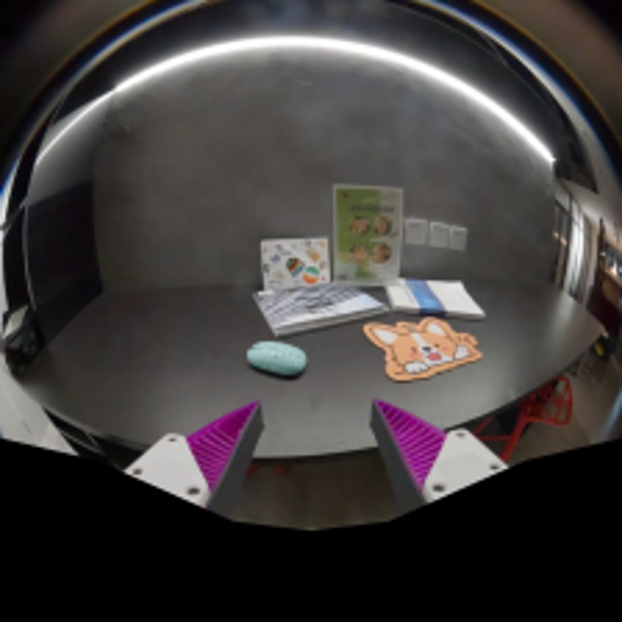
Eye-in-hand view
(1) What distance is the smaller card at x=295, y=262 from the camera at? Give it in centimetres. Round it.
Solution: 73 centimetres
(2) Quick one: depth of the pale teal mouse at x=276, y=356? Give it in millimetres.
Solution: 392 millimetres
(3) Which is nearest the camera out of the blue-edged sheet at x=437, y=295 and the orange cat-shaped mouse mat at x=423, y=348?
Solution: the orange cat-shaped mouse mat
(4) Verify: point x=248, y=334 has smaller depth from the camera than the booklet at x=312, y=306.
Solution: yes
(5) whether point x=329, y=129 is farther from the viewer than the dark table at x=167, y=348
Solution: yes
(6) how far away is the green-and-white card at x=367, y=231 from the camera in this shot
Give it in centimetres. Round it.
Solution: 68 centimetres
